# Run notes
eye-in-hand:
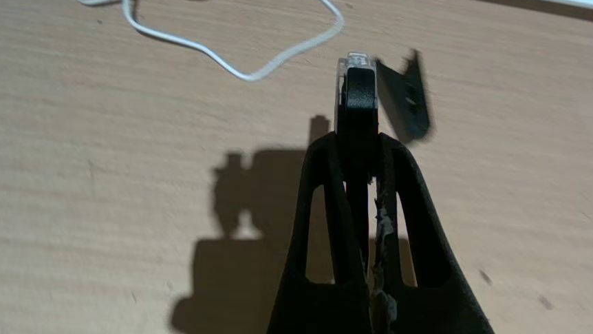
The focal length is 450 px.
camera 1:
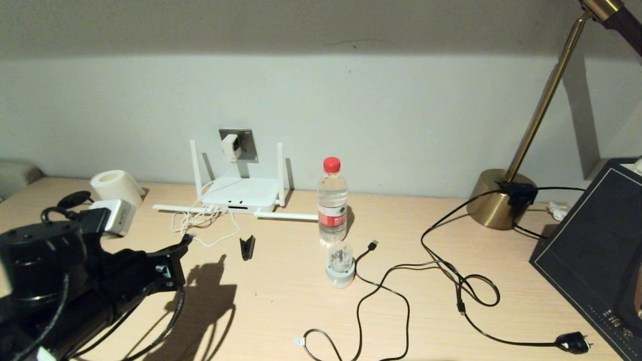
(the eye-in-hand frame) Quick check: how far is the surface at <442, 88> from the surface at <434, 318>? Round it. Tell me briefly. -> About 24 cm.
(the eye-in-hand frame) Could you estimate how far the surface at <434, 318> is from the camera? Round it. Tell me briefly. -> It's 7 cm away.
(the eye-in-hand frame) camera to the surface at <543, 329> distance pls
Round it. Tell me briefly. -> The surface at <543, 329> sits about 23 cm away.
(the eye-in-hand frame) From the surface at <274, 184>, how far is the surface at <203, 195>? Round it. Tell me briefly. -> Somewhere around 4 cm.
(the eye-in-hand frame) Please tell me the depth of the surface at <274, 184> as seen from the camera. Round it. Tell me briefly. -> It's 26 cm away.
